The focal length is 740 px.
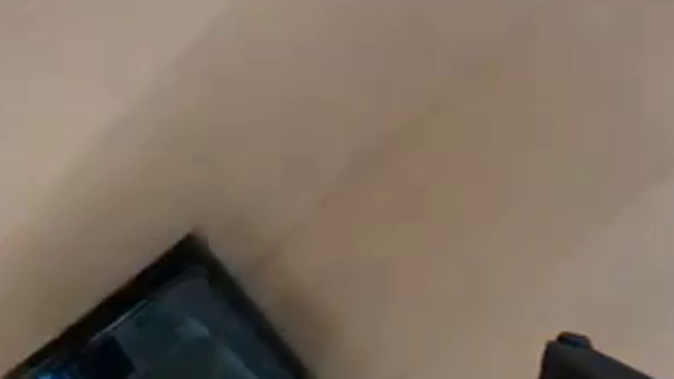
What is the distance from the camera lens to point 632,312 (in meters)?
0.18

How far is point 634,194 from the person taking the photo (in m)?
0.17

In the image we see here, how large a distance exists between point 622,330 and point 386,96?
0.08m

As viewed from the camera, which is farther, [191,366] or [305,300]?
[305,300]

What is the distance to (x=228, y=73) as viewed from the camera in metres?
0.17

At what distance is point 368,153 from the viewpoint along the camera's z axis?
0.17 metres

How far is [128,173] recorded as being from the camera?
171 mm

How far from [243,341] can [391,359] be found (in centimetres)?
3.8

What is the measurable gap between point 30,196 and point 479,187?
106 millimetres

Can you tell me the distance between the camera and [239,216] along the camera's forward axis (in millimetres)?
173

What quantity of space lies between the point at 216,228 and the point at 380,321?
0.149 feet

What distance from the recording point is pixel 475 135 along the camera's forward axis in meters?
0.17

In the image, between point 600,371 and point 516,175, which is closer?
point 600,371

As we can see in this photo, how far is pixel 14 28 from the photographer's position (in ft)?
0.54

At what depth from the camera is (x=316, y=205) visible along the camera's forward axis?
0.17 m

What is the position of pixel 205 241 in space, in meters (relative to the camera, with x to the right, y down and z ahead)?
(-0.032, 0.013, 0.174)

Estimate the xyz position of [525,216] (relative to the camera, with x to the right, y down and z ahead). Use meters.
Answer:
(0.043, 0.007, 0.174)

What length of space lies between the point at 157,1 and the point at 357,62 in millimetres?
46

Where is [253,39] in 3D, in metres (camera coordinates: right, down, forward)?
(-0.019, -0.033, 0.165)
